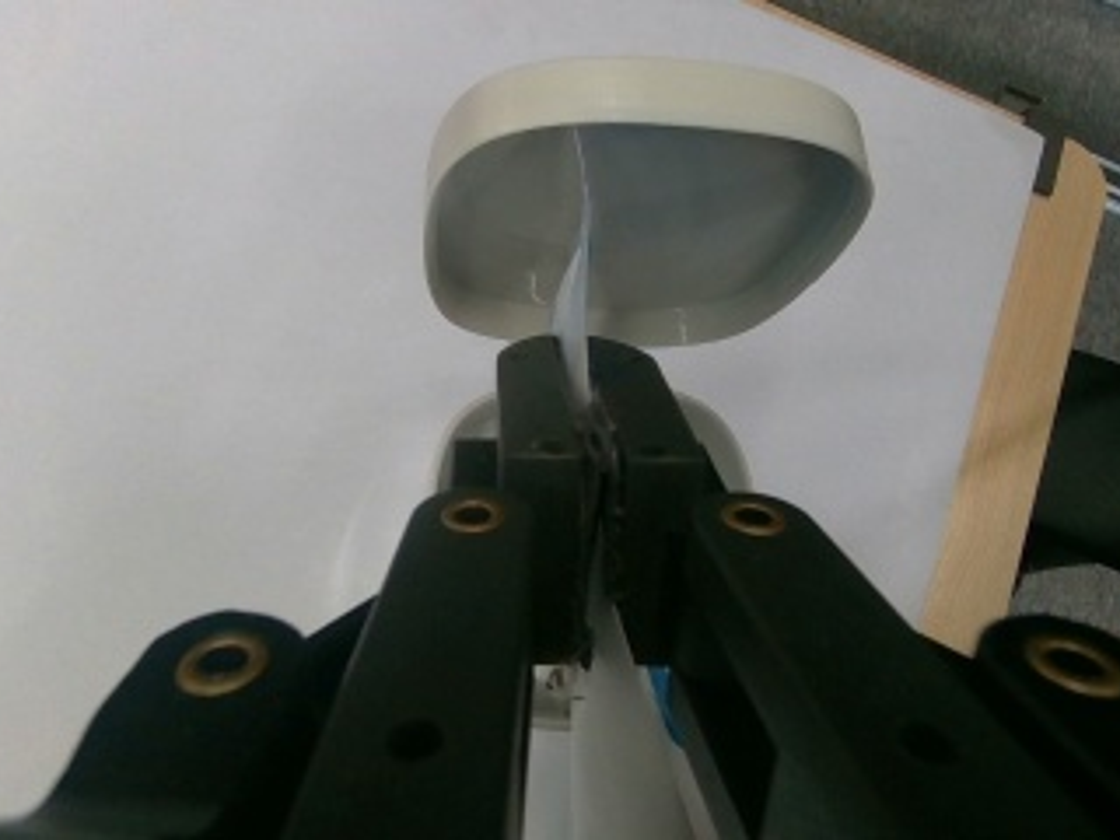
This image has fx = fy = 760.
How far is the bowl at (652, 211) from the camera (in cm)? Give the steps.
Actual size ≈ 7.0 cm
Opposite edges: (425, 203), (869, 203)
Size in the image = 869 - 425 = 444 px
Distance = focal length · actual size / size in the image = 760 · 7.0 / 444 = 12.0 cm
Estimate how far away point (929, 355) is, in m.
0.30
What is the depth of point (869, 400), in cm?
29.7
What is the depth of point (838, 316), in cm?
30.5
